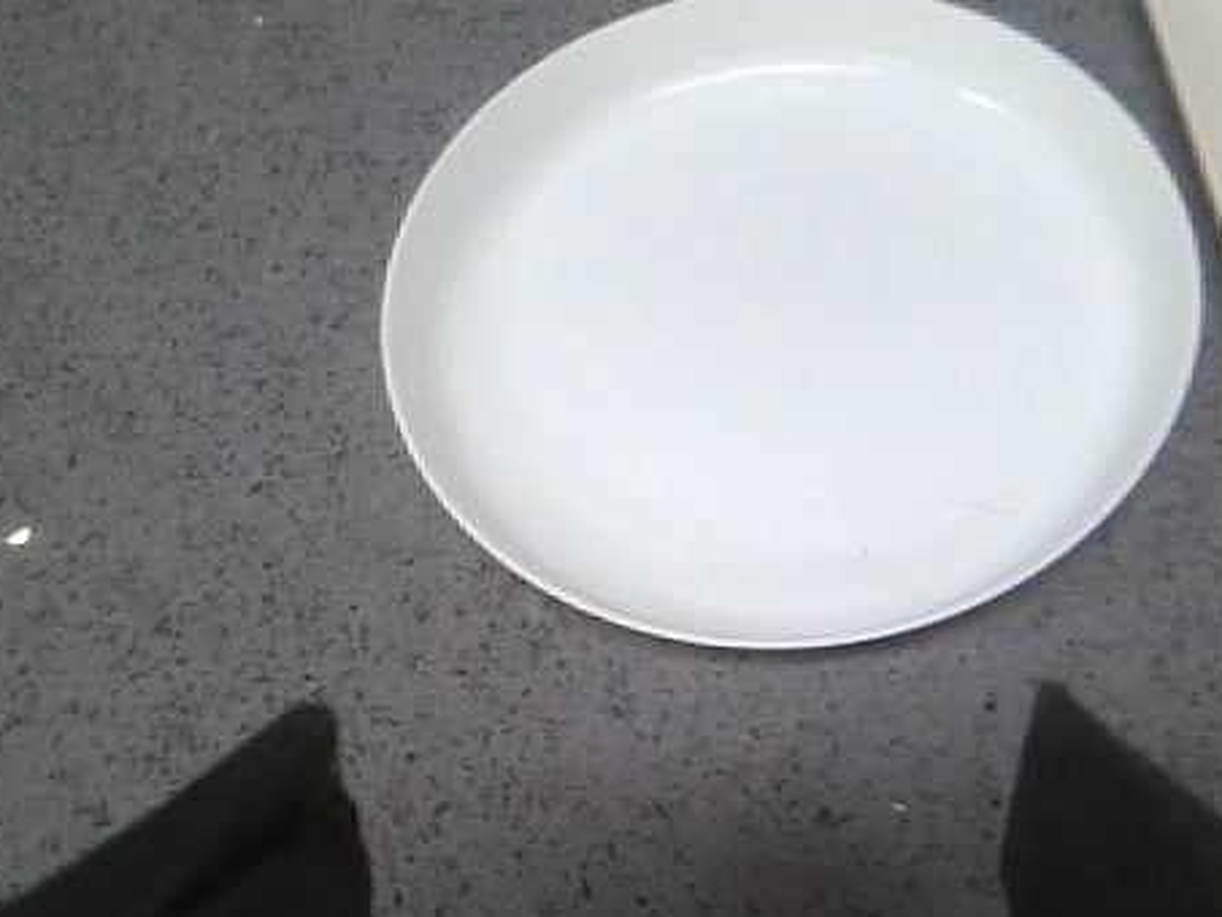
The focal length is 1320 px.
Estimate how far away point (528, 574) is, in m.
0.273
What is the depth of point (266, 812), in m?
0.093
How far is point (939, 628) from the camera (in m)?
0.278
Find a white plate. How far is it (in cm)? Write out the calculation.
Location: (793, 298)
Edge pixels: (386, 352), (1196, 279)
Span in the image = √((1196 - 386)² + (352 - 279)²) = 813 px
Physical span ≈ 18.2 cm
Distance = focal length · physical span / span in the image = 1320 · 18.2 / 813 = 29.5 cm
